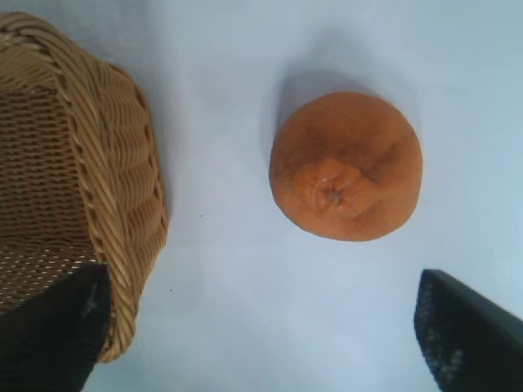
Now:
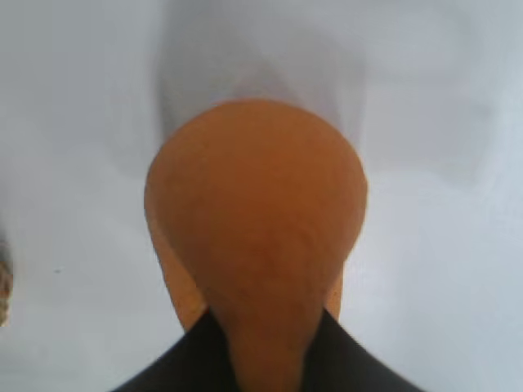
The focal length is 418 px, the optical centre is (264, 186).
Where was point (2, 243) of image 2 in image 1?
[169, 195]
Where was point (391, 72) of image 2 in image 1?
[416, 80]
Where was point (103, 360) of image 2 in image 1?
[216, 289]
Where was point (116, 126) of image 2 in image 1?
[258, 114]
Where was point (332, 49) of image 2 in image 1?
[384, 68]
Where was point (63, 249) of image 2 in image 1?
[207, 198]
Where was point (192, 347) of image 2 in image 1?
on the gripper
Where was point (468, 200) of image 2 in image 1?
[465, 156]
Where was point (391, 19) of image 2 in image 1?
[415, 52]
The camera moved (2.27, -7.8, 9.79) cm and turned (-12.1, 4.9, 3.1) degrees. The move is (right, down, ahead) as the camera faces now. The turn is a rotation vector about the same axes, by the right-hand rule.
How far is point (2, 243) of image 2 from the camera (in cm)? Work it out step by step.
In image 1: (169, 195)
Lens distortion: small
With the camera's turn undone = (169, 195) rotated by (12.1, -4.9, -3.1) degrees = (127, 111)
Shift in y = 111 - 243 = -132 px
Pixels from centre = 111 - 186 = -75 px
Depth = (focal length * move down - pixels from centre * move ahead) / shift = (418 * (-7.8) - (-75) * 9.79) / (-132) = (-3260.4 - (-734.25)) / (-132) = -2526.15 / (-132) = 19.1 cm
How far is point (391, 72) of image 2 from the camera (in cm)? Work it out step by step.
In image 1: (416, 80)
Lens distortion: small
With the camera's turn undone = (416, 80) rotated by (12.1, -4.9, -3.1) degrees = (379, -24)
Shift in y = -24 - 72 = -96 px
Pixels from centre = -24 - 186 = -210 px
Depth = (focal length * move down - pixels from centre * move ahead) / shift = (418 * (-7.8) - (-210) * 9.79) / (-96) = (-3260.4 - (-2055.9)) / (-96) = -1204.5 / (-96) = 12.5 cm
